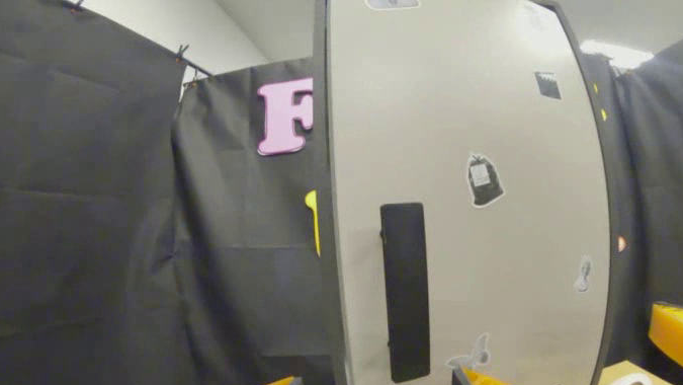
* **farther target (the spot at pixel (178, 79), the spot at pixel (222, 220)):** The spot at pixel (178, 79).
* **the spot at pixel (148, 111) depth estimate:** 21.1 inches.
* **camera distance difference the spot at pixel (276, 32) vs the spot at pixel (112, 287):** 41.9 inches.
